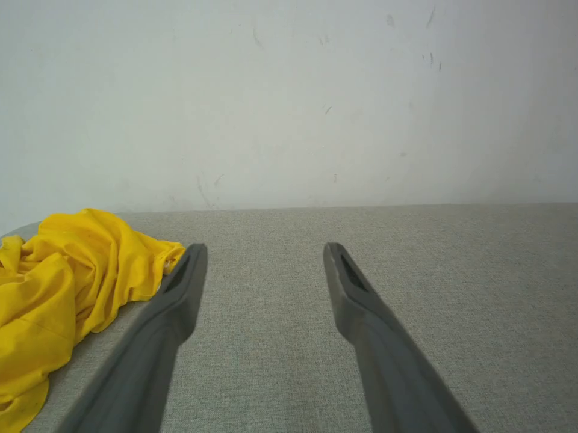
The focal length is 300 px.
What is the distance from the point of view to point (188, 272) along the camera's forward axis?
0.290 feet

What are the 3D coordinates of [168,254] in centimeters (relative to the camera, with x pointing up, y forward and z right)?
(-3.8, 29.6, -12.1)

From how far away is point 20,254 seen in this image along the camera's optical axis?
0.934ft

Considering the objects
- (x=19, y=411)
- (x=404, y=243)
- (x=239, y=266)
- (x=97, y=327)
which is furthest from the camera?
(x=404, y=243)

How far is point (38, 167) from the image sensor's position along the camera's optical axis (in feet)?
1.716

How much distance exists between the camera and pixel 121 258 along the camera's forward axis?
281mm

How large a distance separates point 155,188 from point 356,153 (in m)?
0.390

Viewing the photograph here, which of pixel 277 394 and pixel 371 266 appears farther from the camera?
pixel 371 266

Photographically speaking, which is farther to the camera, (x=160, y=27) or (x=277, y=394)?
(x=160, y=27)

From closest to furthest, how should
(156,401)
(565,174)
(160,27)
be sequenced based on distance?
(156,401)
(160,27)
(565,174)

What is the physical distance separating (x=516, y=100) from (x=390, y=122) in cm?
23.0

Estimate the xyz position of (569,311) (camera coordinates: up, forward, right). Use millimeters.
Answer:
(-90, 288, 265)

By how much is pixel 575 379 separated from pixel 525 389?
0.150 feet

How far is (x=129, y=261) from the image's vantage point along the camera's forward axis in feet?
0.923

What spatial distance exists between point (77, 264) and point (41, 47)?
1.294 feet

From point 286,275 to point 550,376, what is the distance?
227 mm

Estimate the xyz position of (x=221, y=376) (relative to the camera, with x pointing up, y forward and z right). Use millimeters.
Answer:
(-119, 222, -50)

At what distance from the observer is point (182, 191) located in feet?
1.897

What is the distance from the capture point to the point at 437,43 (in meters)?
0.475

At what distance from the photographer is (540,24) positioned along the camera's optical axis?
0.473 metres

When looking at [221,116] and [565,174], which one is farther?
[565,174]

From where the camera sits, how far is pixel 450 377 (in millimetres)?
228

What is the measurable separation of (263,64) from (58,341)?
1.446 ft
